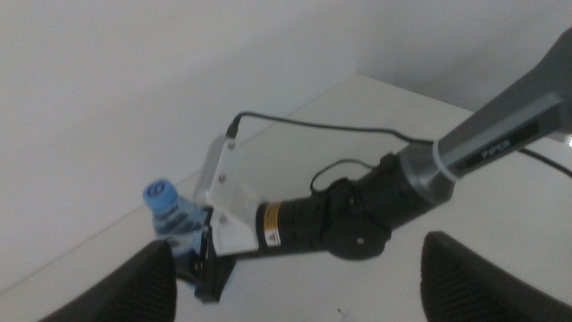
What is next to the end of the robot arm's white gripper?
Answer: A clear bottle with a blue cap
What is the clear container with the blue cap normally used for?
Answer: Holding water or another drink
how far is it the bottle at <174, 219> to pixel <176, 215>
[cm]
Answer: 0.5 cm.
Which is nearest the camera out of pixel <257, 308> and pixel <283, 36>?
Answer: Pixel <257, 308>.
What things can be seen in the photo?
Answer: A black and grey robot arm with a white gripper, a clear bottle with a blue cap, a dark cable, and the dark fingers of the camera's own gripper.
